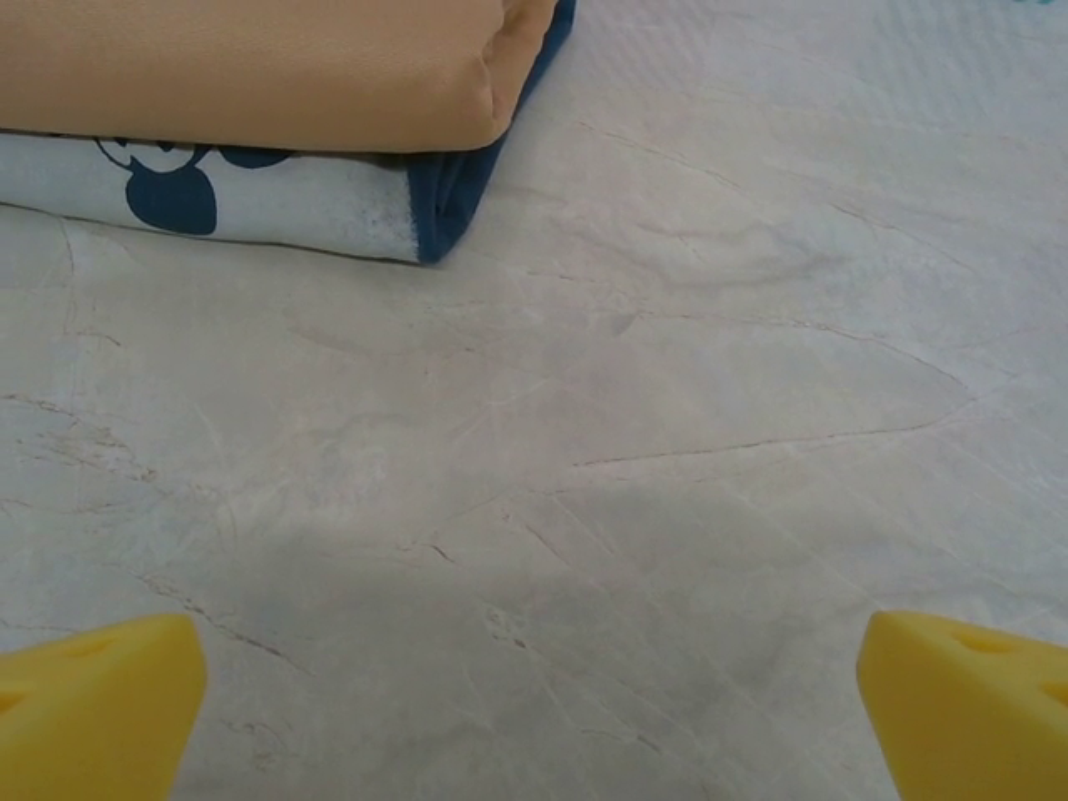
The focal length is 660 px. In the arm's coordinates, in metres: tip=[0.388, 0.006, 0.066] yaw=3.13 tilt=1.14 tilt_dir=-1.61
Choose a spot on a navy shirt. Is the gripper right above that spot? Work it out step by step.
Navy shirt: pixel (436, 209)
Going straight down, the gripper lands at: (516, 732)
Gap right in the picture ≈ -0.026 m
Gap up in the picture ≈ 0.135 m
Picture right, in the arm's axes = (cos(yaw), sin(yaw)) = (cos(3.13), sin(3.13)) = (-1.000, 0.012)
Picture up, in the arm's axes = (-sin(yaw), cos(yaw)) = (-0.012, -1.000)
Move = gap right × picture right + gap up × picture up = -0.026 × (-1.000, 0.012) + 0.135 × (-0.012, -1.000) = (0.024, -0.135) m
Target = tip + move = (0.388, 0.006) + (0.024, -0.135) = (0.412, -0.129) m
Distance to move = √(0.024² + (-0.135)²) = 0.137 m
Lined up (within 0.02 m)? 0.137 ≥ 0.02, so no
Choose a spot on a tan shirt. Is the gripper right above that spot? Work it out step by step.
Tan shirt: pixel (251, 69)
Going straight down, the gripper lands at: (516, 732)
Gap right in the picture ≈ -0.074 m
Gap up in the picture ≈ 0.144 m
Picture right, in the arm's axes = (cos(yaw), sin(yaw)) = (cos(3.13), sin(3.13)) = (-1.000, 0.012)
Picture up, in the arm's axes = (-sin(yaw), cos(yaw)) = (-0.012, -1.000)
Move = gap right × picture right + gap up × picture up = -0.074 × (-1.000, 0.012) + 0.144 × (-0.012, -1.000) = (0.072, -0.145) m
Target = tip + move = (0.388, 0.006) + (0.072, -0.145) = (0.460, -0.139) m
Distance to move = √(0.072² + (-0.145)²) = 0.162 m
Lined up (within 0.02 m)? 0.162 ≥ 0.02, so no
